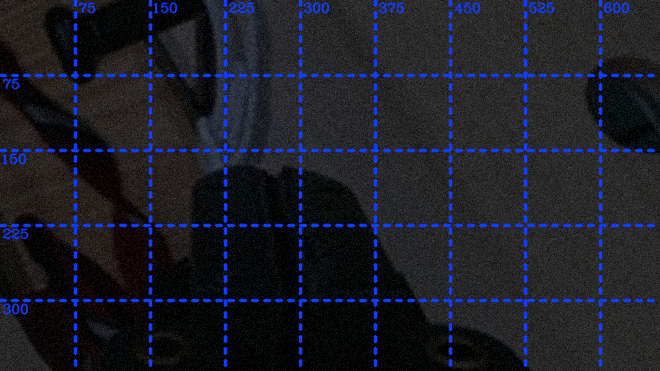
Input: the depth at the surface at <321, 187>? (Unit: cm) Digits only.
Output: 10.6
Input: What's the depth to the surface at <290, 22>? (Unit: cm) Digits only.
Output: 34.5
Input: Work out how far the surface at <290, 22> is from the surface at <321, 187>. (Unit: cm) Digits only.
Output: 25.1
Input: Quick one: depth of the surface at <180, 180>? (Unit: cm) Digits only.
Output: 29.6
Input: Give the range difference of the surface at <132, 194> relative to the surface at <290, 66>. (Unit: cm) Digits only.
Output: -4.7
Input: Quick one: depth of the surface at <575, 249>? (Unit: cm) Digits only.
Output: 33.9
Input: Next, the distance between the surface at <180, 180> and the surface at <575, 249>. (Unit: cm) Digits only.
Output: 16.9
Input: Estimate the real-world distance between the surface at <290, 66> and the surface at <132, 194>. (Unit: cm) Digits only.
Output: 9.5
